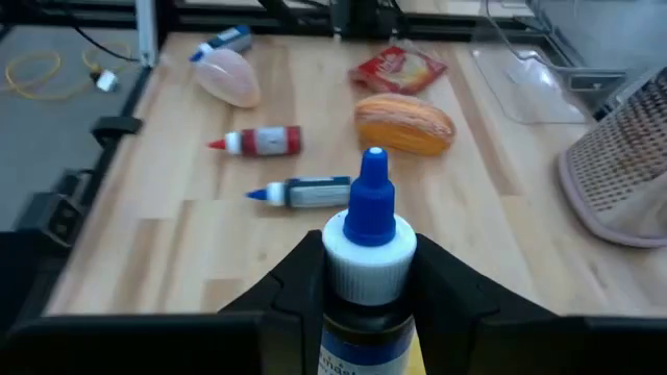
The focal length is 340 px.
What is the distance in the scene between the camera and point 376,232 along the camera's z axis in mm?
90

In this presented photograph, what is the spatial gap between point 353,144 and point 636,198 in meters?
0.327

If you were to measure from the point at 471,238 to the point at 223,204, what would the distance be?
297mm

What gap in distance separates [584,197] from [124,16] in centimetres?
78.6

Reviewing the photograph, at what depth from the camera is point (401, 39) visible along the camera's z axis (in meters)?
0.649

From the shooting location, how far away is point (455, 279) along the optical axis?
0.073 m

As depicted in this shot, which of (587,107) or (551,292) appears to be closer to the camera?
(551,292)

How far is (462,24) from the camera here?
2.265ft

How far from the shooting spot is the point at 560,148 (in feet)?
1.660

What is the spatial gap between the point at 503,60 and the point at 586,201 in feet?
1.131

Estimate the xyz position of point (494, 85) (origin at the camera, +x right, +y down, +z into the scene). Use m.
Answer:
(0.281, -0.181, 0.588)

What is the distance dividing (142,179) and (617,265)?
57.7cm

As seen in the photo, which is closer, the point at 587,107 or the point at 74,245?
the point at 74,245

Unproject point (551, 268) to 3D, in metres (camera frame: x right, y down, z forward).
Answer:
(0.249, 0.090, 0.384)

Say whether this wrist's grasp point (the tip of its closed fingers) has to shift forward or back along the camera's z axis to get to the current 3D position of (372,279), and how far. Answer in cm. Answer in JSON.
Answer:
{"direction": "back", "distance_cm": 2.1}

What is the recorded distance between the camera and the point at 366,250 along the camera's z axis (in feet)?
0.296

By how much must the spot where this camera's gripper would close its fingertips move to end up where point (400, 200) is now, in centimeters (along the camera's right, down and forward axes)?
(7.3, -0.5, 31.7)

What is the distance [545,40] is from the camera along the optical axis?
67.9 cm

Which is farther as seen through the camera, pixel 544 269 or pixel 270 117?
pixel 270 117

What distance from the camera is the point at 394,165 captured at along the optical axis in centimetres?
46.2

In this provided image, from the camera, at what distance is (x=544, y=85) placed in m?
0.598

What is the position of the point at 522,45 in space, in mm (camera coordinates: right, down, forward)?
(382, -292, 678)

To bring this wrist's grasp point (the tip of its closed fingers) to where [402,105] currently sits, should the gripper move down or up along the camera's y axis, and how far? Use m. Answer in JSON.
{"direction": "up", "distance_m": 0.130}

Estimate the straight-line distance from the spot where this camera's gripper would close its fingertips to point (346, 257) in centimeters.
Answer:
2.2

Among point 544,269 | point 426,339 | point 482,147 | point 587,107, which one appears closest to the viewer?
point 426,339

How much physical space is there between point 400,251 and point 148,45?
24.16 inches

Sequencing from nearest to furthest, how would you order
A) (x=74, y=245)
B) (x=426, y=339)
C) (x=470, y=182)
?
(x=426, y=339) < (x=74, y=245) < (x=470, y=182)
